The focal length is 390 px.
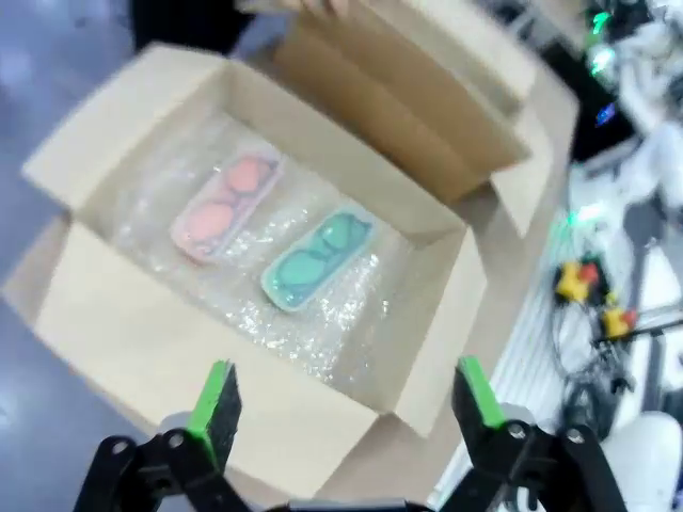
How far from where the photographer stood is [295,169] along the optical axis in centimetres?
50.7

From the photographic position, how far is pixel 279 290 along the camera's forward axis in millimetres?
436

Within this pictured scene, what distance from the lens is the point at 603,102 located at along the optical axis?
1.471 m

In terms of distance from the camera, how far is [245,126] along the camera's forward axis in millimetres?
496

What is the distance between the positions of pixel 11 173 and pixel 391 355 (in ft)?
4.834

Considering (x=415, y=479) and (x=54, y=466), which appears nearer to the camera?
(x=415, y=479)

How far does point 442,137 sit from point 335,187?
6.27 inches

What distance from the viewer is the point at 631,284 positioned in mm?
1089

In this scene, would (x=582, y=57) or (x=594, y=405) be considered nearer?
(x=594, y=405)

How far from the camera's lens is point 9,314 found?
2.973 feet

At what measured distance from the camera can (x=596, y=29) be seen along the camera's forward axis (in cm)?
169.9

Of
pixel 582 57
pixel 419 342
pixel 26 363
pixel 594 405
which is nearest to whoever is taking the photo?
pixel 419 342

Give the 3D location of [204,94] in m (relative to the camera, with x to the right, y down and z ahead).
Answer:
(-0.160, -0.196, 0.406)

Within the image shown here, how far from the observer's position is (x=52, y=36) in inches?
47.15

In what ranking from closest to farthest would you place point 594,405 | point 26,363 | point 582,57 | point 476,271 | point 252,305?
point 252,305, point 476,271, point 594,405, point 26,363, point 582,57

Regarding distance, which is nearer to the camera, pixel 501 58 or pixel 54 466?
pixel 501 58

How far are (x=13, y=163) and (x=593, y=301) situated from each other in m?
1.984

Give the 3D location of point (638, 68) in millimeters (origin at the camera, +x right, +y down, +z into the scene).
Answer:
(2016, -1306, 1810)

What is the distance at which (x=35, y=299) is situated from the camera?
0.346m

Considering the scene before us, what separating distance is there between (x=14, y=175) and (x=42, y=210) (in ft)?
0.704

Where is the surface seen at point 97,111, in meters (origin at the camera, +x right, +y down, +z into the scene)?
(-0.274, -0.170, 0.353)

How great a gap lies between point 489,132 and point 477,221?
0.207 metres

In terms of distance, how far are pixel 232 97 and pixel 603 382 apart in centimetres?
107.9
